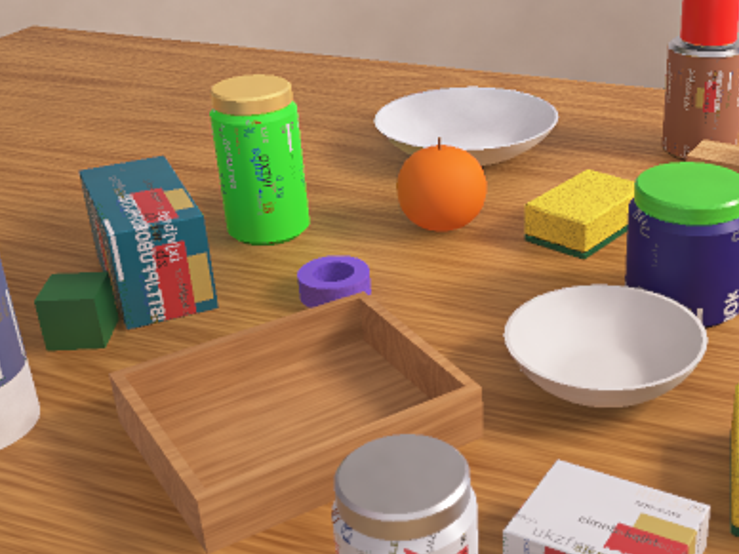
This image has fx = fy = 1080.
Question: From the camera, how far is pixel (305,334)? In inches, please.
Answer: 29.1

Question: So which is further, the bowl at (469,120) or pixel (298,149)?
Answer: bowl at (469,120)

Question: As seen in the photo, which lies farther from the camera: pixel (711,231) or pixel (282,202)?
Answer: pixel (282,202)

Question: What depth would a depth sensor at the camera report for pixel (610,277)? In inches, please.
Answer: 32.5

Question: Next, the distance between the bowl at (469,120) and pixel (282,202). In inches, please.
Answer: 12.1

Question: Depth-wise, pixel (494,130) or pixel (195,459): which comes first?
Answer: pixel (195,459)

Question: Pixel (305,334) is how far from pixel (195,459)? In inches, please.
Answer: 4.8

